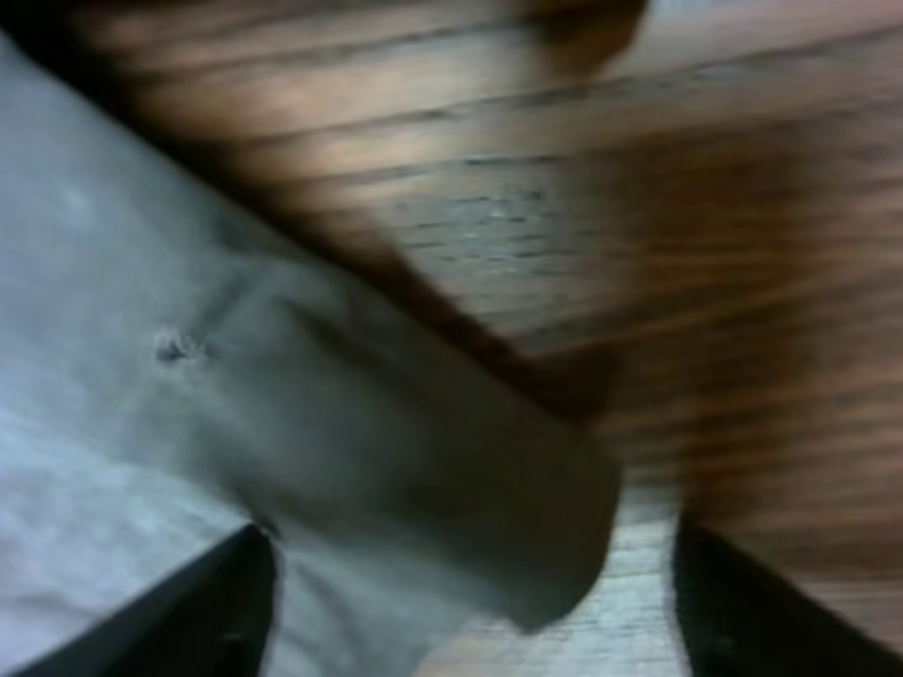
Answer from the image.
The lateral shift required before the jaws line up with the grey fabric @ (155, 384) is 5.5 cm to the left.
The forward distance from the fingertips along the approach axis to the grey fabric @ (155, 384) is 2.0 cm.
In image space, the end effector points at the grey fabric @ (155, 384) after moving up.
